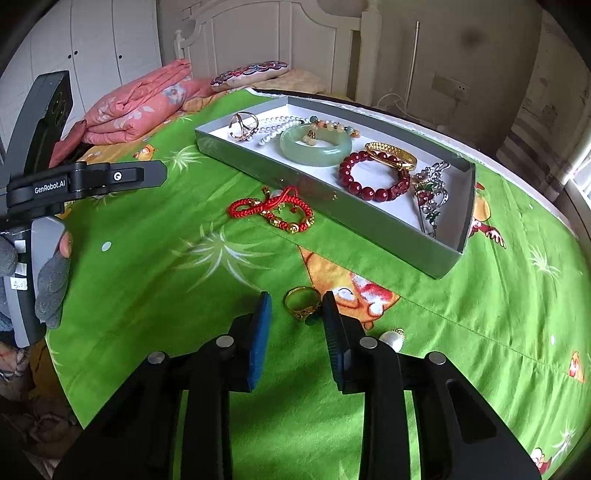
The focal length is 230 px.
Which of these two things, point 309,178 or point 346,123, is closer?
point 309,178

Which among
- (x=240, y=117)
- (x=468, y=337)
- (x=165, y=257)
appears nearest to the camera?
(x=468, y=337)

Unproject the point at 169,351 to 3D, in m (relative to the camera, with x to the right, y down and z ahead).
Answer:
(-0.076, 0.063, 0.108)

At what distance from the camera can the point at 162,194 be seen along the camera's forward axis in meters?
0.199

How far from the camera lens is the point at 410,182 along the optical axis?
7.54 inches

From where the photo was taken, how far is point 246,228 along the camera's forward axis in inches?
6.56

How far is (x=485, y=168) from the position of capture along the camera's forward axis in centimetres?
25.7

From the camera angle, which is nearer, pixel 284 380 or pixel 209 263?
pixel 284 380

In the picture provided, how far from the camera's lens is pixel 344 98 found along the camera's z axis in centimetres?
88.4

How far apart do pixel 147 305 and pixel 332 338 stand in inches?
4.82

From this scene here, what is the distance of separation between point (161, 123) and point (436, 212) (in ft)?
3.847

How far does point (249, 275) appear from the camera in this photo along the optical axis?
0.468 ft

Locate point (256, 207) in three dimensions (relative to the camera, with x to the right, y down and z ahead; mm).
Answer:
(-29, -27, 161)

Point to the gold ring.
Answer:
[304, 302]

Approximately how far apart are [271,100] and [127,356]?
34.9cm

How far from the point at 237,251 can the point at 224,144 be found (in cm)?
11.8

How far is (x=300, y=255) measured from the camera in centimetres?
15.3

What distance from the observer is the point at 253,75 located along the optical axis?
74.7 centimetres
